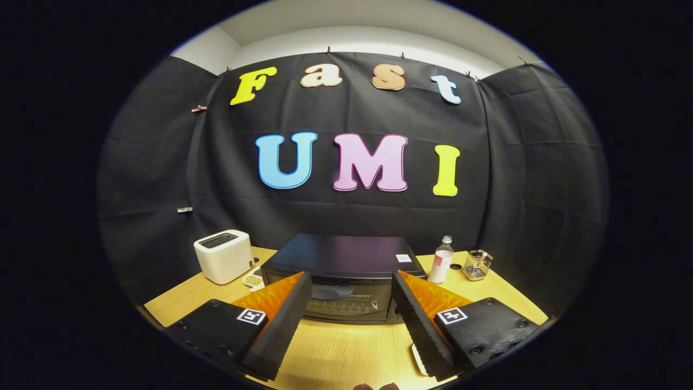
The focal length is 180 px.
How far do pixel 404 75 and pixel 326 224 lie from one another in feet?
3.58

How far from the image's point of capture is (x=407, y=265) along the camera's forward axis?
32.1 centimetres

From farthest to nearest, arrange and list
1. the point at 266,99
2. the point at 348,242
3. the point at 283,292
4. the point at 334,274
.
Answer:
the point at 266,99 → the point at 348,242 → the point at 334,274 → the point at 283,292

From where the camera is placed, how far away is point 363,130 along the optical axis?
2.611ft

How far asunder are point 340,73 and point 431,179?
84.5 centimetres

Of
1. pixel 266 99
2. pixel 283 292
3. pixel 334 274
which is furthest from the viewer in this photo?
pixel 266 99

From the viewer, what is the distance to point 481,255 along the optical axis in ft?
1.64

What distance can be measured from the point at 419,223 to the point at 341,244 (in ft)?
1.83

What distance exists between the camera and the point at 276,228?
32.27 inches

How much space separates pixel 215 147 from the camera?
0.74 metres

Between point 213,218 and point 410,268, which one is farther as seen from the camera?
point 213,218

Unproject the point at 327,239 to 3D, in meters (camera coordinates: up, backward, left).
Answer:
(-0.121, -0.485, 0.067)

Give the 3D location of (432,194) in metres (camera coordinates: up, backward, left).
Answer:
(0.047, -0.848, -0.419)

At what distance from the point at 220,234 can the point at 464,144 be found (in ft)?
4.23

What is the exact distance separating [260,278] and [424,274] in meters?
0.50

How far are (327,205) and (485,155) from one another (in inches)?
40.34

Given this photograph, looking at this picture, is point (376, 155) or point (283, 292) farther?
point (376, 155)

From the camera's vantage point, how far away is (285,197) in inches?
31.85

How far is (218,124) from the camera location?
0.73 meters

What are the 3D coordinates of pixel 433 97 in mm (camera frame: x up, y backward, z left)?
(715, -791, -489)

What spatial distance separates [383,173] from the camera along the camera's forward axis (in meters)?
0.82

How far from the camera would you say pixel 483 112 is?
2.625ft

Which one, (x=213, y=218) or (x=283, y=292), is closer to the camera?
(x=283, y=292)
